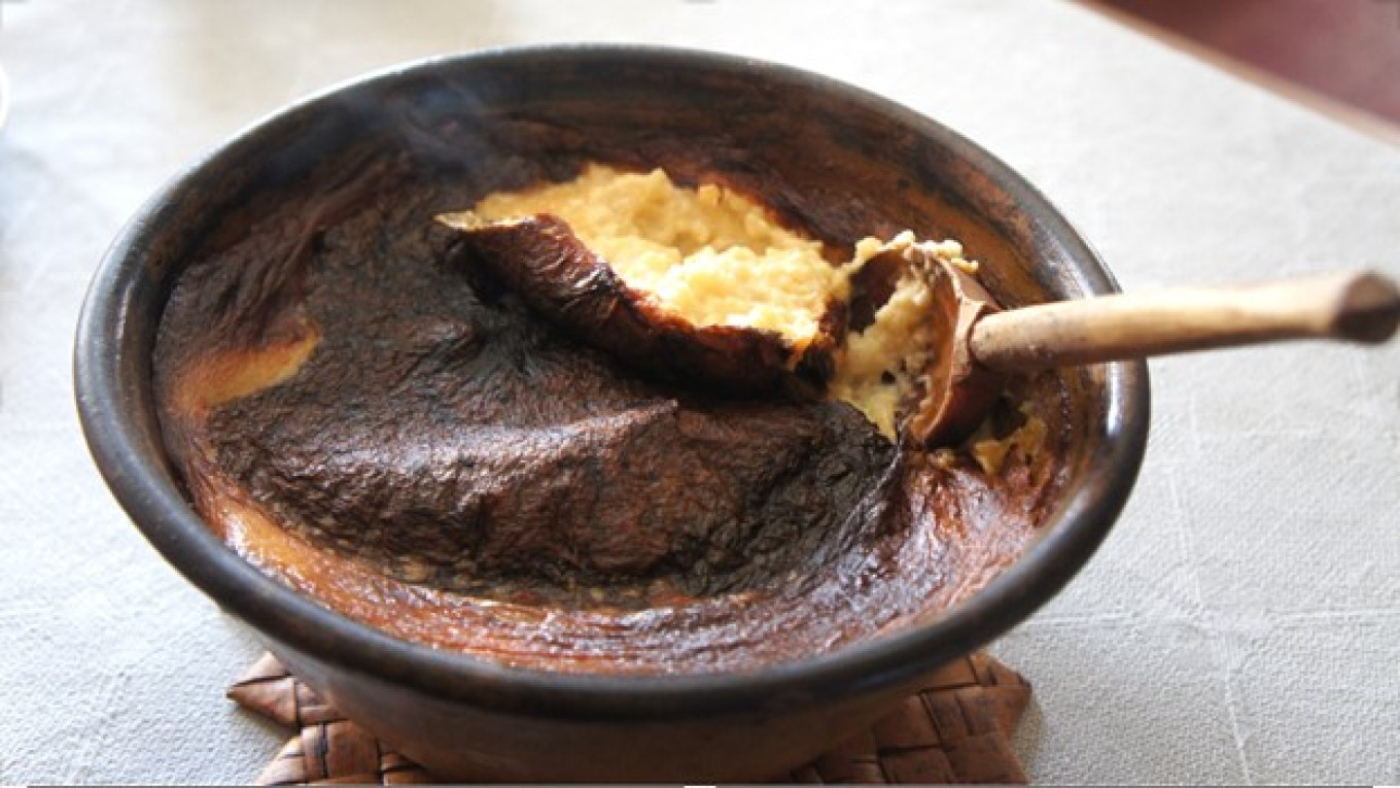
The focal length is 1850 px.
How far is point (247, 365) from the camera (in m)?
0.45
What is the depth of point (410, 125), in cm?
49.4
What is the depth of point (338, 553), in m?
0.41
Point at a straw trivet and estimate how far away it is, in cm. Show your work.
Pixel: (878, 753)
Edge pixels: (240, 703), (1012, 730)
Apparent size = √((1012 - 240)² + (730 - 703)²) = 772 px
True size ≈ 18.9 cm
Distance = focal length × true size / apparent size = 1850 × 18.9 / 772 = 45.3 cm
